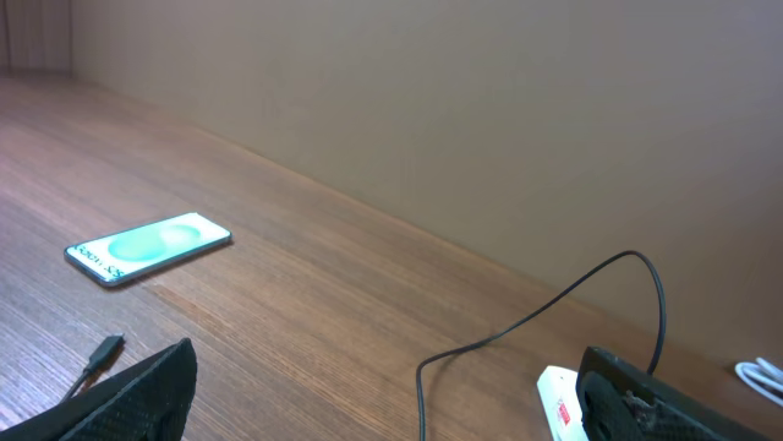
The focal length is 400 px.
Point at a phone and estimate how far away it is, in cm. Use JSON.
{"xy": [120, 256], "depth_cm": 37.3}
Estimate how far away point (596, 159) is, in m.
0.54
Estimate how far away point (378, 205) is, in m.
0.68
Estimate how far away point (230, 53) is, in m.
0.71
